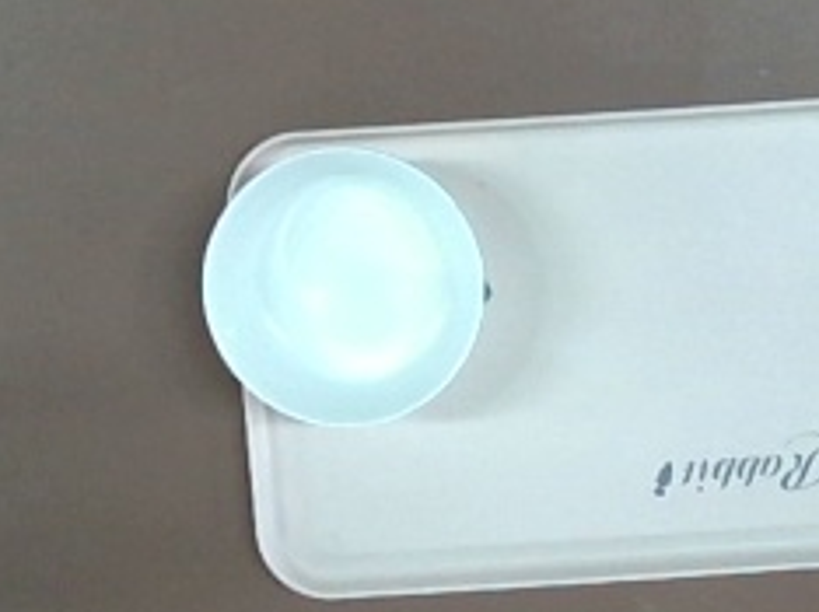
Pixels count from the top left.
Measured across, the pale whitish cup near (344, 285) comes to 119 millimetres.
